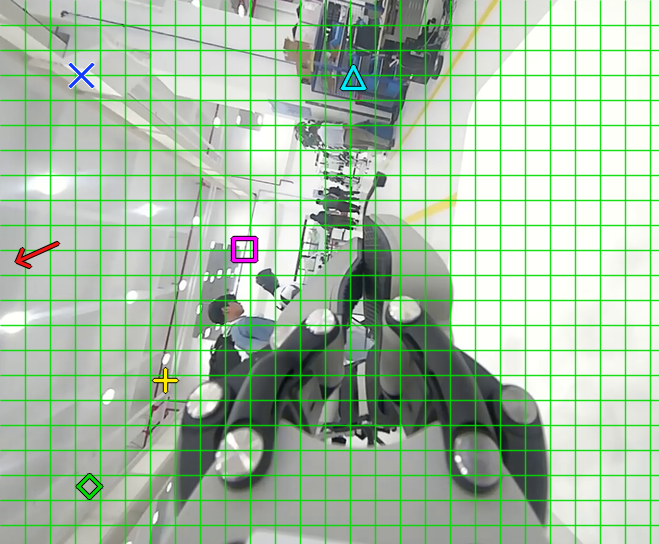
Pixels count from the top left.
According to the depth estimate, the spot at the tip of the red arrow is four hundred sixty-nine centimetres from the camera.
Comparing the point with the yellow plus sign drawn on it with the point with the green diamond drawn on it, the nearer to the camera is the point with the green diamond drawn on it.
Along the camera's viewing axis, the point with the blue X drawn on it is four hundred sixty-nine centimetres out.
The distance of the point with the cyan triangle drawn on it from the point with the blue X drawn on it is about four hundred six centimetres.
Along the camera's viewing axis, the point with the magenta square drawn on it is seven hundred ninety-two centimetres out.
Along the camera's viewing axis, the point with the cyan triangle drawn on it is four hundred eighty-two centimetres out.
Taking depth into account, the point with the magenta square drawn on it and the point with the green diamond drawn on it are four hundred ninety-nine centimetres apart.
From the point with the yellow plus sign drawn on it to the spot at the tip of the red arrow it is three hundred ninety-three centimetres.
